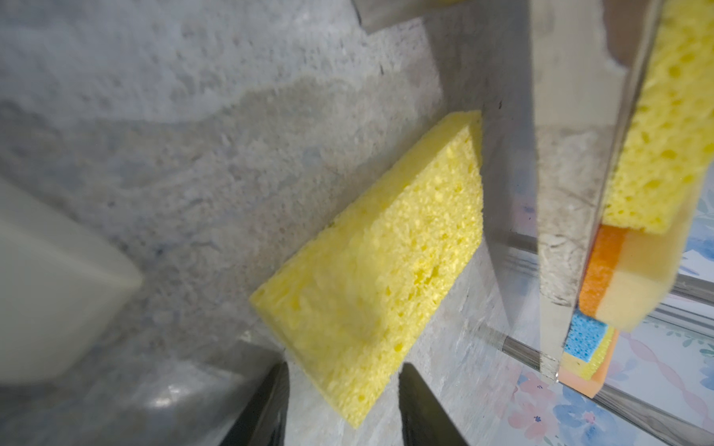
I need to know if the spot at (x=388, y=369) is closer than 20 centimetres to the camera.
yes
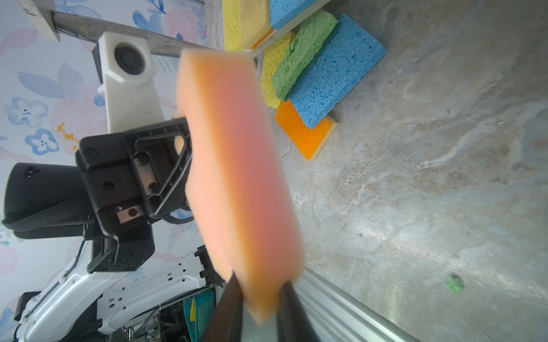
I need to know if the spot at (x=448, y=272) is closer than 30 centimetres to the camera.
yes
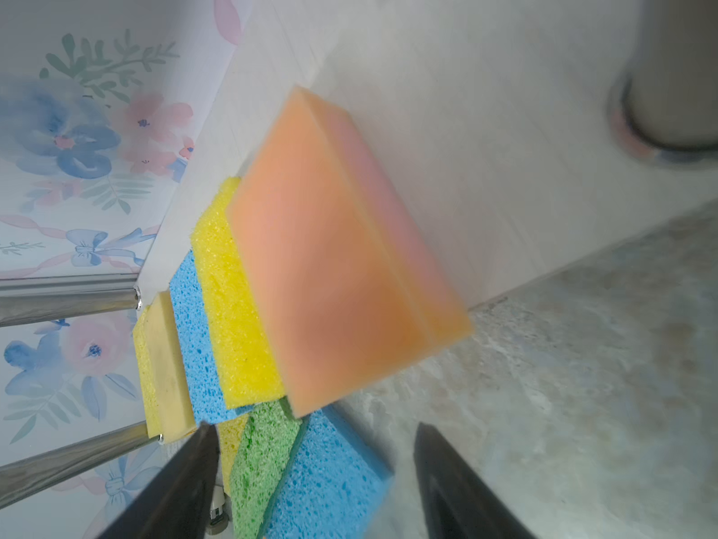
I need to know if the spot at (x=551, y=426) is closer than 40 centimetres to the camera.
yes
